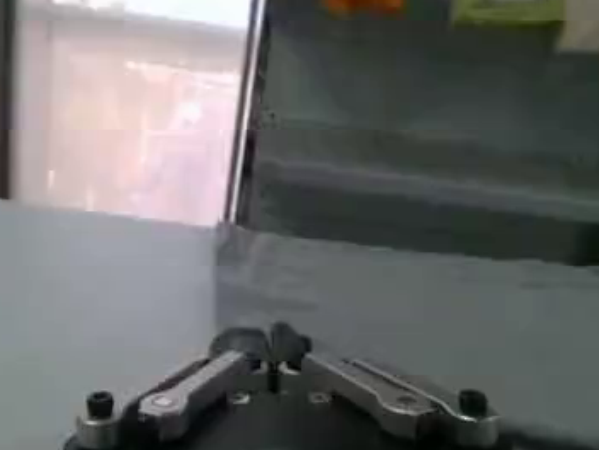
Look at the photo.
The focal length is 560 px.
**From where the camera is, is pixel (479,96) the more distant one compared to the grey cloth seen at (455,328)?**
yes

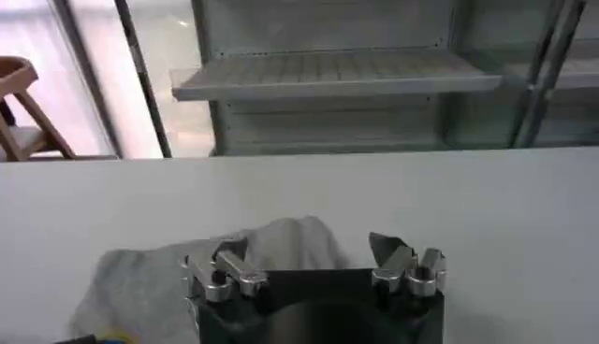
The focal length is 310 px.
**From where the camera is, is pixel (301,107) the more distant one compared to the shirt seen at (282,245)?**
yes

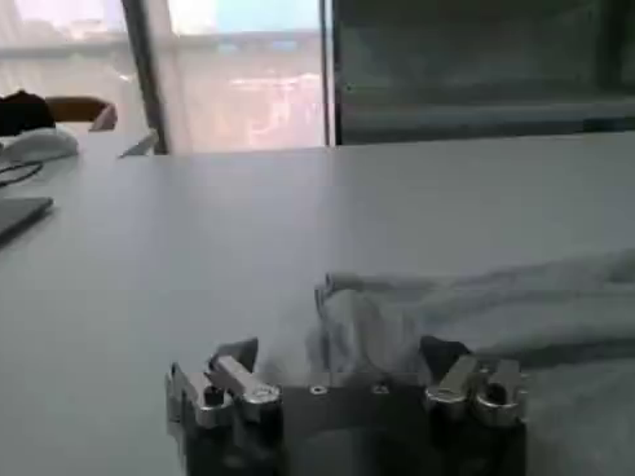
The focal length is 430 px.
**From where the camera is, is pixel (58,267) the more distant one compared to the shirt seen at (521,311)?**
yes

